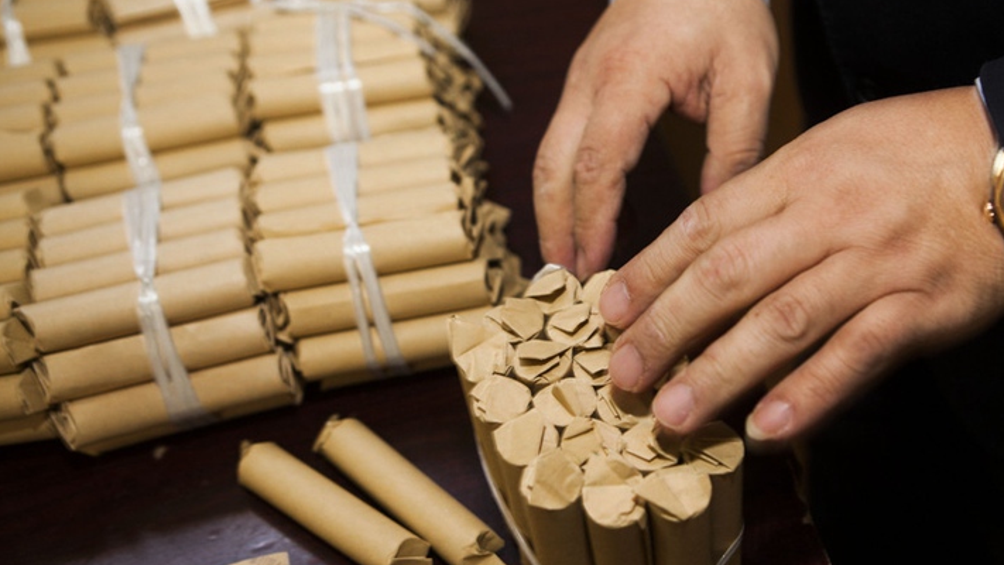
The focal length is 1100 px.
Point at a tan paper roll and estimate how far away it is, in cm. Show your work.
Pixel: (150, 404)
Endpoints: (60, 430), (291, 376)
Size in pixels = √((291 − 60)² + (430 − 376)²) = 237 px
Real size ≈ 10.0 cm
Distance = focal length × real size ÷ size in pixels = 1100 × 10.0 ÷ 237 = 46.4 cm
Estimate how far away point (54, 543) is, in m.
0.444
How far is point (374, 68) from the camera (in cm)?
55.3
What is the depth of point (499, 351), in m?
0.390
